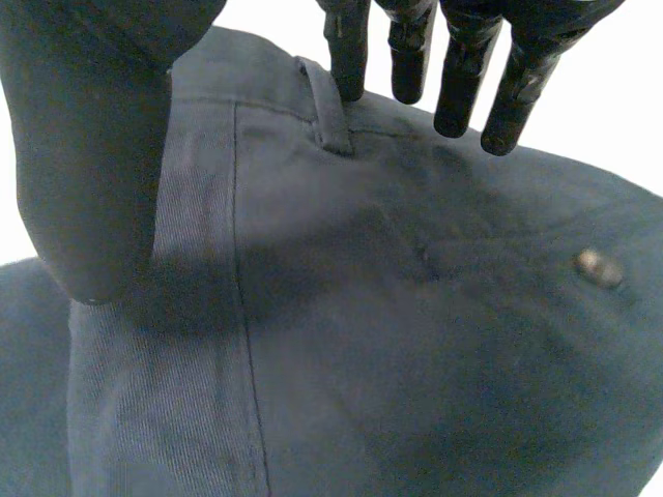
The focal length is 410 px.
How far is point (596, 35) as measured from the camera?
53.6cm

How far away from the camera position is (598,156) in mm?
422

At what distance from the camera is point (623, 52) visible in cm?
52.1

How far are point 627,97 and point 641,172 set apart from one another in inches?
8.42

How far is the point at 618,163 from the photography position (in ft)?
1.340

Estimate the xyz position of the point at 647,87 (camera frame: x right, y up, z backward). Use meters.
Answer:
(0.406, 0.200, -0.513)

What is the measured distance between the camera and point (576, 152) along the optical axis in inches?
17.03

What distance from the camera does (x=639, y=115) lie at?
52.9cm

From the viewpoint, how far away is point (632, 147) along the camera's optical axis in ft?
1.455

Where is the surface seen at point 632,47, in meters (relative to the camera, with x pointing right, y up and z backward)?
(0.385, 0.251, -0.511)

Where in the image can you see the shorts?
(362, 341)

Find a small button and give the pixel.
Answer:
[599, 266]

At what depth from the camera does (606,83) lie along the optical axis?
0.545m
